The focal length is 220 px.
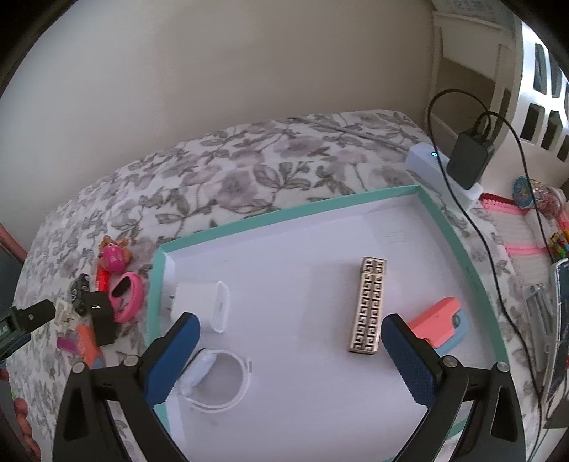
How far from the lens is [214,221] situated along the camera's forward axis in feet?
0.801

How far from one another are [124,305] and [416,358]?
0.283m

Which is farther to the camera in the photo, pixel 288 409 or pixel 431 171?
pixel 431 171

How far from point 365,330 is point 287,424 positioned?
9.4cm

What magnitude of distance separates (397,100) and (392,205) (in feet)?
1.176

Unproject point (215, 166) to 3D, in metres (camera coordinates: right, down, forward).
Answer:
(-0.113, -0.130, 0.308)

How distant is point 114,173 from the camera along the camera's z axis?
1.299 ft

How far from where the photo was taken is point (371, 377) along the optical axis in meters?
0.138

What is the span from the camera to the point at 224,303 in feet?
0.600

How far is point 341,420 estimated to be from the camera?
0.124 meters

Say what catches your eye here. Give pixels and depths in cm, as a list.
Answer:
- teal-rimmed white tray [281, 214]: 20.3 cm
- black adapter [467, 162]: 16.9 cm
- white charger [201, 305]: 16.1 cm
- patterned gold bar [368, 305]: 15.5 cm
- coral-and-blue case [441, 323]: 13.1 cm
- white watch [216, 376]: 15.3 cm

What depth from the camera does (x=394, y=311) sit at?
0.163 meters

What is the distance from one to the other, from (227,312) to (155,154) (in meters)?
0.415

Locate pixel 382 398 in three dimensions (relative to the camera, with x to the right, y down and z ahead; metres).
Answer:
(0.071, 0.113, 0.128)

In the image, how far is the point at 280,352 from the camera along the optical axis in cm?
15.9

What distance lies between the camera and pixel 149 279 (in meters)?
0.216

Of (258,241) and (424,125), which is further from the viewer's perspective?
(424,125)

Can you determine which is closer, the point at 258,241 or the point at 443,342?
the point at 443,342
